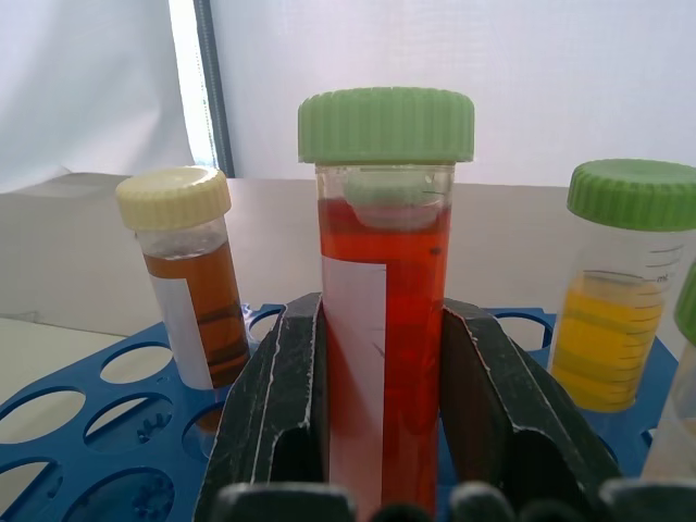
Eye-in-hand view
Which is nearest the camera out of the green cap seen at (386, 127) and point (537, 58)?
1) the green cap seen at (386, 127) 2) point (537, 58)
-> 1)
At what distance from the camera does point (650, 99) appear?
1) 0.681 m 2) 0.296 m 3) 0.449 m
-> 1)
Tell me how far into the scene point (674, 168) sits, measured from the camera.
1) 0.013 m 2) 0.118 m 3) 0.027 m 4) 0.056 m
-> 2)
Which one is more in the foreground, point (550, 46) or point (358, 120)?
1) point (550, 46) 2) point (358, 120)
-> 2)
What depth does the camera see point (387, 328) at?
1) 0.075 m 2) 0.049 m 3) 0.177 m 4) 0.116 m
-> 1)
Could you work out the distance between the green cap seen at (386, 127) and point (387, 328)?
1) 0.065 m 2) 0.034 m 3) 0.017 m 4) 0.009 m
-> 2)
